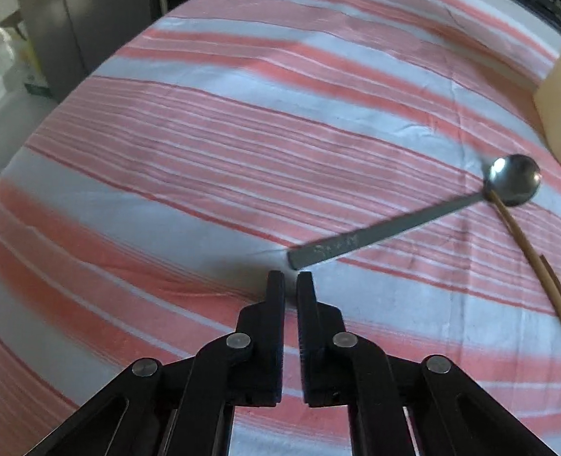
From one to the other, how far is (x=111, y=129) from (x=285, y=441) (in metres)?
0.189

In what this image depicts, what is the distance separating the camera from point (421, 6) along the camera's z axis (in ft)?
1.012

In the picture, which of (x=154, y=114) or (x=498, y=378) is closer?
(x=498, y=378)

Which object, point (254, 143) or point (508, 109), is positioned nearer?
point (254, 143)

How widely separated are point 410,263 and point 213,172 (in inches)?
4.27

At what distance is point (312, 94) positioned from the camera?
0.184 m

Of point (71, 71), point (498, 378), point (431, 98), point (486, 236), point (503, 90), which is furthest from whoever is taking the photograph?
point (71, 71)

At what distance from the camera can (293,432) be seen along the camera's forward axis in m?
0.100

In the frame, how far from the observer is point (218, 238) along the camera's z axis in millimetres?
135

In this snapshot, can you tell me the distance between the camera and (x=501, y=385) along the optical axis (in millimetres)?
108

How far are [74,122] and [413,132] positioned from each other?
229 millimetres

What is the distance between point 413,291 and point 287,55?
0.185 metres

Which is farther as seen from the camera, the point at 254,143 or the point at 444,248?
the point at 254,143

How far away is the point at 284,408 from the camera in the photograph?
0.342 feet

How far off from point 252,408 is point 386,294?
7.6cm

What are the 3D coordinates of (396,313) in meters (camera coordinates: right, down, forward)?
(0.052, 0.039, 0.125)

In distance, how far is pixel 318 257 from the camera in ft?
0.443

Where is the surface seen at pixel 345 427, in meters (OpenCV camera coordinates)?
(0.025, 0.082, 0.101)

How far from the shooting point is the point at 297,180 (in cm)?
15.2

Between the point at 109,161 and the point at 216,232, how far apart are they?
79 mm

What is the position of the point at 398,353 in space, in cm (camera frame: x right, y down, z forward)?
(5.1, 5.5, 11.7)

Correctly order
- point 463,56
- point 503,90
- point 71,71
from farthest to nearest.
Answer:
point 71,71, point 463,56, point 503,90

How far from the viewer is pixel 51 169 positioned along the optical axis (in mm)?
143
